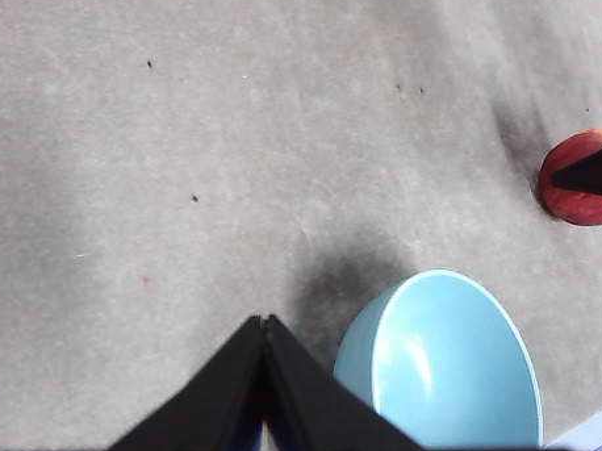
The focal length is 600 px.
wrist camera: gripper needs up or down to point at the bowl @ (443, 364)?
down

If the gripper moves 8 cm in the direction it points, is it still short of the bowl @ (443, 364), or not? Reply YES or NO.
YES

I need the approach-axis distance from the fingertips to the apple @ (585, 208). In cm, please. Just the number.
32.6

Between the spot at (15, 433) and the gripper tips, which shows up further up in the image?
the gripper tips

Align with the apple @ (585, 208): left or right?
right

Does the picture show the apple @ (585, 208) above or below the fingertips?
above

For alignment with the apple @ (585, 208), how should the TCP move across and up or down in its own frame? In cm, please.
right 24.6 and down 8.6

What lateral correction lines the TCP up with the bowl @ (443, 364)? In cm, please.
right 10.4

